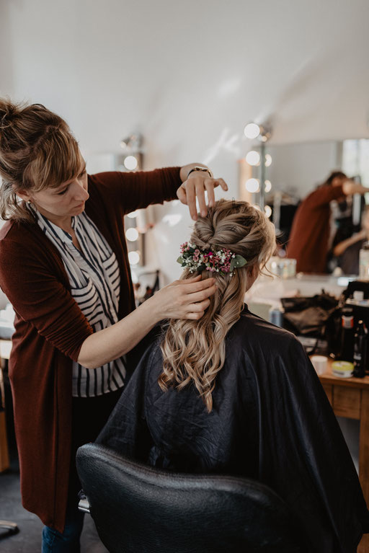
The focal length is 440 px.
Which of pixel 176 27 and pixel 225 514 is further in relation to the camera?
pixel 176 27

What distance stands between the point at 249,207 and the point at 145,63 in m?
1.65

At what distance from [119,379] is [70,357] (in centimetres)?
19

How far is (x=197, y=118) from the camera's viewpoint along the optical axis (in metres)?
2.31

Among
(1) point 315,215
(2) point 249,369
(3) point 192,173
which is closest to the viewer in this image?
(2) point 249,369

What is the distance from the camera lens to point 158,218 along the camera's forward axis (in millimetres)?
2533

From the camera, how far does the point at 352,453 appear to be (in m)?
1.98

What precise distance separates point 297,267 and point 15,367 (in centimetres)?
152

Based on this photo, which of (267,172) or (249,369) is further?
(267,172)

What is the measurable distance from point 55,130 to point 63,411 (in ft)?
2.08

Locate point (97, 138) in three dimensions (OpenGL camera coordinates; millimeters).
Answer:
(-496, 786, -2496)

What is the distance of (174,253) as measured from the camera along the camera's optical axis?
2533mm

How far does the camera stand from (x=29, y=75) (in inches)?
94.0

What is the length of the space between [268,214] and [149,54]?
41.7 inches

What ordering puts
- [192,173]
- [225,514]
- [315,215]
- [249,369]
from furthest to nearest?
[315,215] > [192,173] > [249,369] > [225,514]

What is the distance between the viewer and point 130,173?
4.28 feet

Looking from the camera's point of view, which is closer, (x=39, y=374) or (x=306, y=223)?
(x=39, y=374)

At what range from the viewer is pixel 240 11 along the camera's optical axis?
6.77 ft

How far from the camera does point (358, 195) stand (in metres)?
2.02

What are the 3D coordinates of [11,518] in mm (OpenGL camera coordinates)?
(-727, -1015, -1832)

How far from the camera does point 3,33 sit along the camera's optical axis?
2328 mm

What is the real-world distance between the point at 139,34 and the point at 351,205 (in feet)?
4.61

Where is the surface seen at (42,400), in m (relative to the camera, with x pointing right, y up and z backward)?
(-0.33, -0.29, -1.02)
